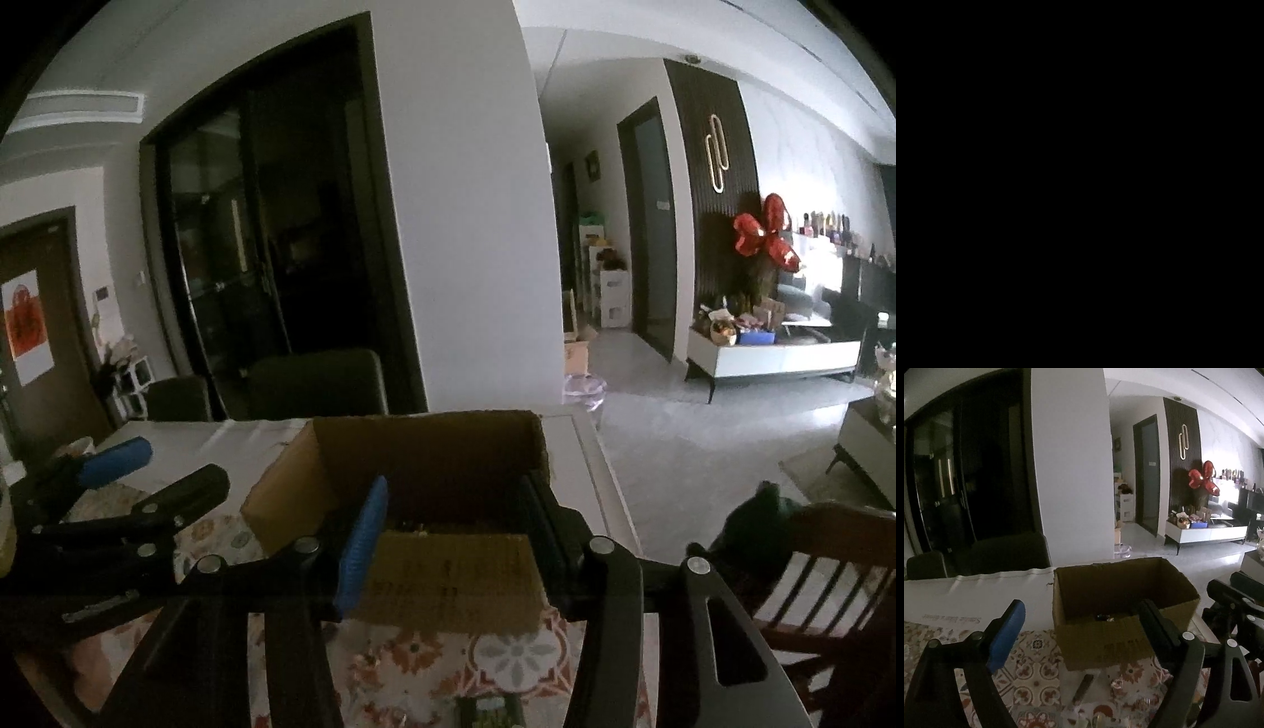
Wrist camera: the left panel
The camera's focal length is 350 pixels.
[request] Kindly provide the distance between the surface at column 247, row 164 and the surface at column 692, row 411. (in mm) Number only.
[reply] 2791
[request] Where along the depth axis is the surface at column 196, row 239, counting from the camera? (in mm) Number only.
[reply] 1379
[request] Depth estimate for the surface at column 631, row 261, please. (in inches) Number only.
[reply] 113.5
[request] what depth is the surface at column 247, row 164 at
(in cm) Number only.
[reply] 120.7
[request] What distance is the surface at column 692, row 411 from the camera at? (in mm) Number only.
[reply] 1724
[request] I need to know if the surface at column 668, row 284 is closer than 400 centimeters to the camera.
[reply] yes
